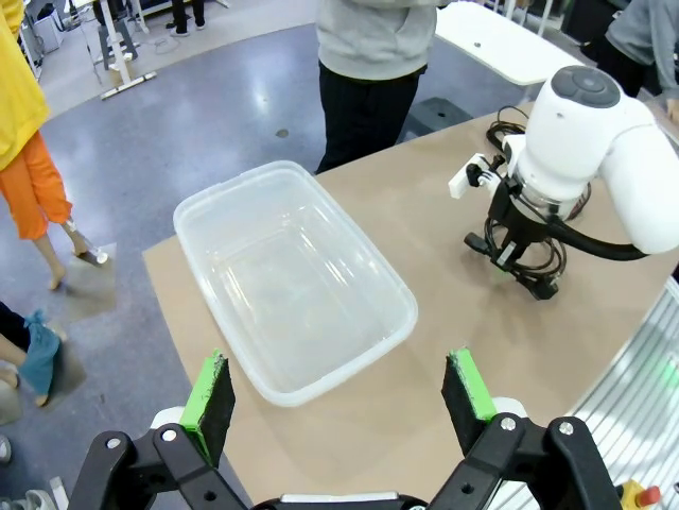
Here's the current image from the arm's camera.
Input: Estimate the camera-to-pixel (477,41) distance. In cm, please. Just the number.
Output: 119
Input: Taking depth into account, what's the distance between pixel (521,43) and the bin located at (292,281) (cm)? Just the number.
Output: 139
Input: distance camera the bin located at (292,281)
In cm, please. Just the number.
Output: 58
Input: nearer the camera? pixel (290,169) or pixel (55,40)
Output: pixel (290,169)
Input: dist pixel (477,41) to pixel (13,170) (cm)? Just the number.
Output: 179
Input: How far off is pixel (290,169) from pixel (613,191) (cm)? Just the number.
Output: 44
